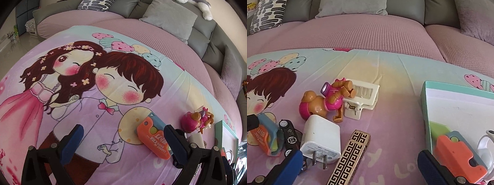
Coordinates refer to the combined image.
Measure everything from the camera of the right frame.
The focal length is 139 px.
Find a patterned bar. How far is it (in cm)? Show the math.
Position in the image: (348, 162)
Edges: (339, 158), (357, 167)
Apparent size = √((357 - 339)² + (167 - 158)²) = 20 px
Actual size ≈ 2.1 cm
Distance = focal length · actual size / apparent size = 139 · 2.1 / 20 = 14.6 cm
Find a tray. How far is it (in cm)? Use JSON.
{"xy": [426, 108], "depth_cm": 15.5}
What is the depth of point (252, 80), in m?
0.262
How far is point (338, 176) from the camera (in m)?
0.128
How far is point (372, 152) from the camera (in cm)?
15.7
